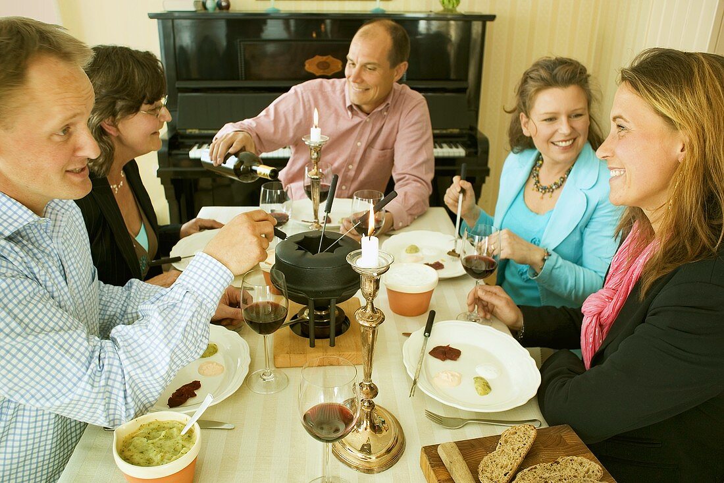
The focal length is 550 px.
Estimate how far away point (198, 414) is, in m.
0.941
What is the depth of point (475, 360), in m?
1.257
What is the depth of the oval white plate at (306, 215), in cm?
211.3
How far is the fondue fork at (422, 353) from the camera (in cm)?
129.8
